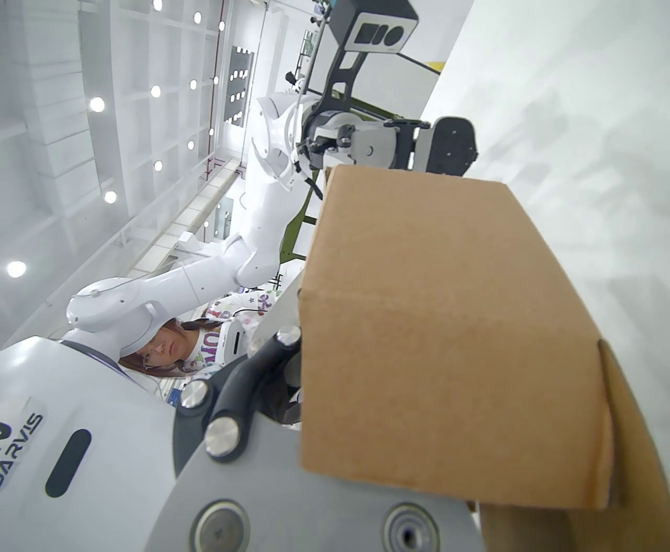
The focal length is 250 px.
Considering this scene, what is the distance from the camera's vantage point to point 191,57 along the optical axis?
481.5cm

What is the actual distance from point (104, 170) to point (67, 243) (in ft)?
4.53

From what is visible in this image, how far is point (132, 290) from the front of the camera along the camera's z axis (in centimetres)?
43.2

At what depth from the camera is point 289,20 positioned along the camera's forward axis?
183.44 inches

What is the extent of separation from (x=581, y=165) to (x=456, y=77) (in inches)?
11.01

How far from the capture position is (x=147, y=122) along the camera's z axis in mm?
4387

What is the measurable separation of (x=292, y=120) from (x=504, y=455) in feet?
1.06

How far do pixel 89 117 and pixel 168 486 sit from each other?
545.3cm

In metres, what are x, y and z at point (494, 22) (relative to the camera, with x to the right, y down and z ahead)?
(0.221, -0.319, 0.310)

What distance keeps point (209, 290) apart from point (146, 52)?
18.463 ft

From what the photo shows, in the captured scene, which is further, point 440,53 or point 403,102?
point 440,53

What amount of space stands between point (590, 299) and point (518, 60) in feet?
0.91

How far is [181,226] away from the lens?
558.0cm

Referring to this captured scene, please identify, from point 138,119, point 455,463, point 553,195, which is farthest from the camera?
point 138,119

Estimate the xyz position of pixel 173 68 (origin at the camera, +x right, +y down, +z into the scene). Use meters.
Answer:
(-3.030, -3.627, 4.512)

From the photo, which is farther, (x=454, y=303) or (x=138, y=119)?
(x=138, y=119)

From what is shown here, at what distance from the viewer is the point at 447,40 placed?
55.63 inches

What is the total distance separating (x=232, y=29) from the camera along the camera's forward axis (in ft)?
16.70

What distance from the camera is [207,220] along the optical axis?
5.97m

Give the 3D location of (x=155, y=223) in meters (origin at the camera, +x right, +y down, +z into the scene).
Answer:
(-3.867, -0.750, 5.327)

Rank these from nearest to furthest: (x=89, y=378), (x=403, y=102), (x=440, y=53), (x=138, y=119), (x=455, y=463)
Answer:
1. (x=455, y=463)
2. (x=89, y=378)
3. (x=403, y=102)
4. (x=440, y=53)
5. (x=138, y=119)

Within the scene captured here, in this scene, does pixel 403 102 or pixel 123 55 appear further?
pixel 123 55

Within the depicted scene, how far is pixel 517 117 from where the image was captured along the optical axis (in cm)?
25.8
